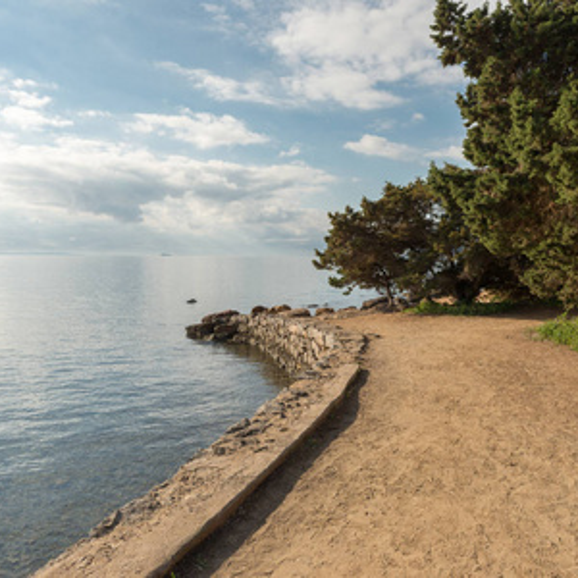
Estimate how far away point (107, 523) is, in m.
4.467
